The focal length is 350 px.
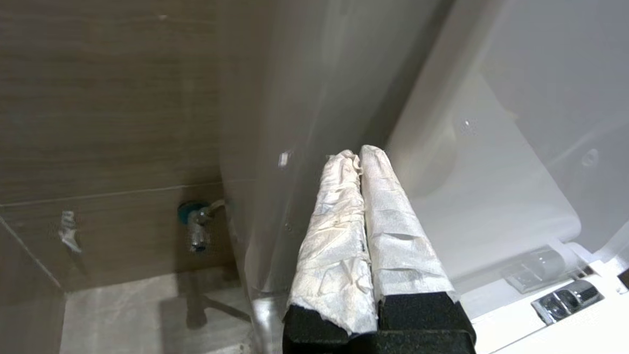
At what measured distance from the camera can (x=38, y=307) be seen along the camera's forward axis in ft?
1.791

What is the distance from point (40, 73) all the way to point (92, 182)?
168 mm

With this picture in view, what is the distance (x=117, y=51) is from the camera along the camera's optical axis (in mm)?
358

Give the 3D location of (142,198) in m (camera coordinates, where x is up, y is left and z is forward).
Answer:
(-0.032, 0.258, 0.526)

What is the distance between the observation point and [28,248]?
1.744 ft

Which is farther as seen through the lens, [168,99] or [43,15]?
[168,99]

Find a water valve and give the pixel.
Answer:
(196,223)

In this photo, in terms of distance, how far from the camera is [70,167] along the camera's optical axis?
1.467 ft

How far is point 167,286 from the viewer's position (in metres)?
0.699

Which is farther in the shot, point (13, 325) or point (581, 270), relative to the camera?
point (13, 325)

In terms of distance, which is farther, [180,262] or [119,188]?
[180,262]

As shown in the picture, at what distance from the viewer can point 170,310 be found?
671 mm

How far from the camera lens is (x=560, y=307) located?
299 mm

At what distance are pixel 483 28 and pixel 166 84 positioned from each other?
36.0cm

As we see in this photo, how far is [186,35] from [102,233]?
0.367 metres

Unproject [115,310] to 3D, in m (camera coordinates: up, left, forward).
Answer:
(-0.248, 0.372, 0.652)

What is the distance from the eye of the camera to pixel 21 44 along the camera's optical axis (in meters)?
0.328
